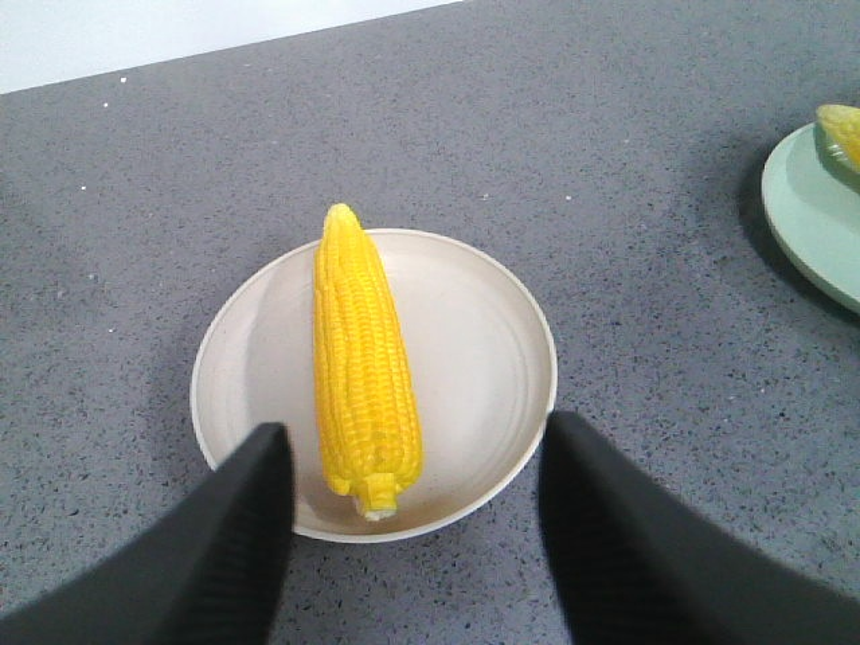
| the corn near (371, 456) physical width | 4.7 cm |
